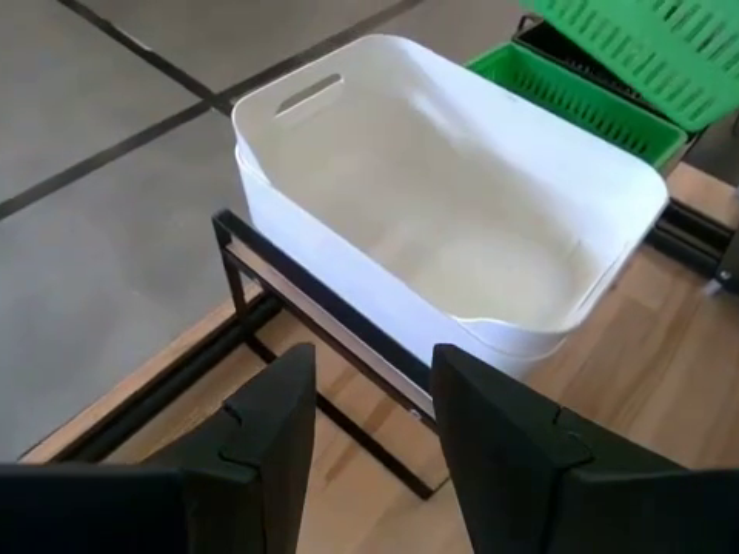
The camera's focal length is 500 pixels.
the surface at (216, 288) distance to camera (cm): 155
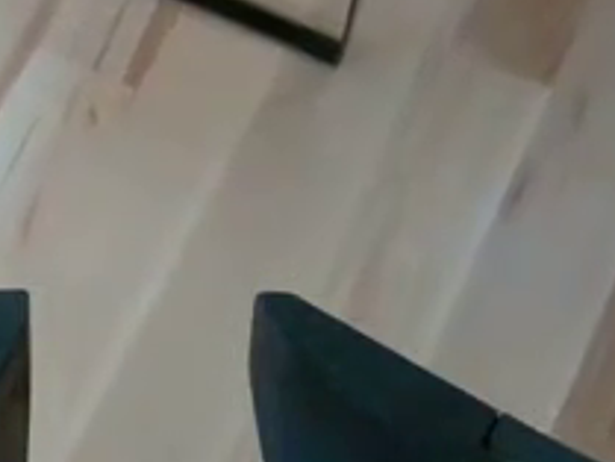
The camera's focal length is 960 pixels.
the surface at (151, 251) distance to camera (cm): 35
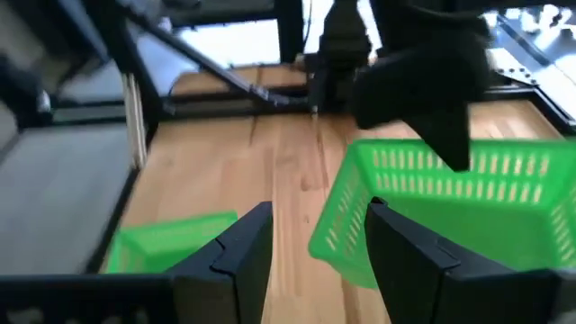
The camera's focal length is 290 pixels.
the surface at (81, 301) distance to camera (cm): 3
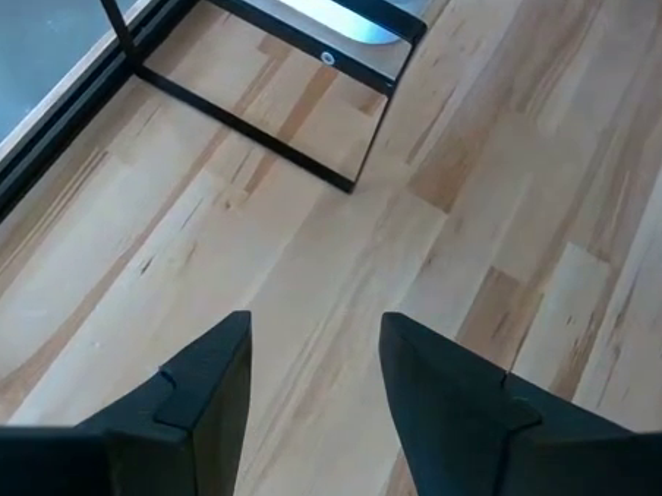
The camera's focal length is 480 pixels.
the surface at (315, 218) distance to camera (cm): 36
